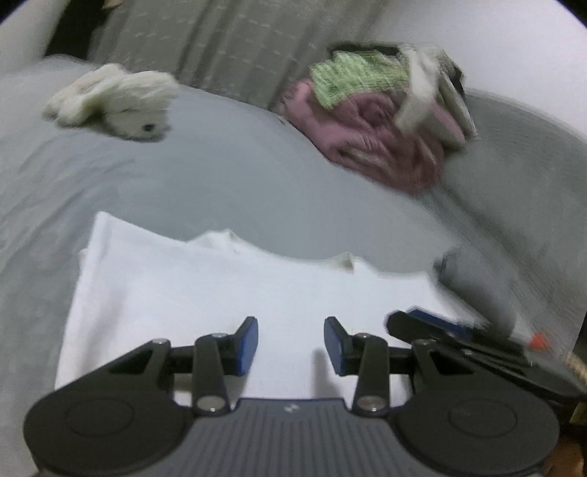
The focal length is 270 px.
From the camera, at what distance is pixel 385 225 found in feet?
1.767

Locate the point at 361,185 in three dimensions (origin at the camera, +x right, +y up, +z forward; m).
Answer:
(0.203, 0.211, 0.756)

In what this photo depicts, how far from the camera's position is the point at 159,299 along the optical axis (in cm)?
14.9

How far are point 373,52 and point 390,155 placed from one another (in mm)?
512

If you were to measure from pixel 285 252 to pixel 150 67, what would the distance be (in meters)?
2.286

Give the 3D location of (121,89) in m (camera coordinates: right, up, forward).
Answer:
(-0.258, 0.257, 0.298)

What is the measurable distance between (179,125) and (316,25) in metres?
2.062

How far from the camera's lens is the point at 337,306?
228 millimetres

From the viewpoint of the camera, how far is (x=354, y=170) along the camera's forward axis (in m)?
0.864

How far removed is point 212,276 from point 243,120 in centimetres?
77.3

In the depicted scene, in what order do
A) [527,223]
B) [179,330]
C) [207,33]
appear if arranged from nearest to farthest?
[179,330], [527,223], [207,33]

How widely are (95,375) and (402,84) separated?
1025 mm

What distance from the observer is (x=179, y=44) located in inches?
60.27

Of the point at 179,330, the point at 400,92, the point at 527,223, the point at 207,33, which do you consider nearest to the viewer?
the point at 179,330

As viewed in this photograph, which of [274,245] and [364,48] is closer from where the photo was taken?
[274,245]

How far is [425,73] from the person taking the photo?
722 mm

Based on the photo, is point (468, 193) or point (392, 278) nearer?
point (392, 278)

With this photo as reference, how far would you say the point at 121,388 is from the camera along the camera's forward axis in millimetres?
57

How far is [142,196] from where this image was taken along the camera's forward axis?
25.1cm

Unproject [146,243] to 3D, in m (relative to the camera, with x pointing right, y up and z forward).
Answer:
(-0.099, 0.010, 0.169)

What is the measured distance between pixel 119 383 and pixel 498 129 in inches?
50.35

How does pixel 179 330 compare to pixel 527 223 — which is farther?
pixel 527 223

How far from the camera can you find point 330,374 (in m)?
0.165
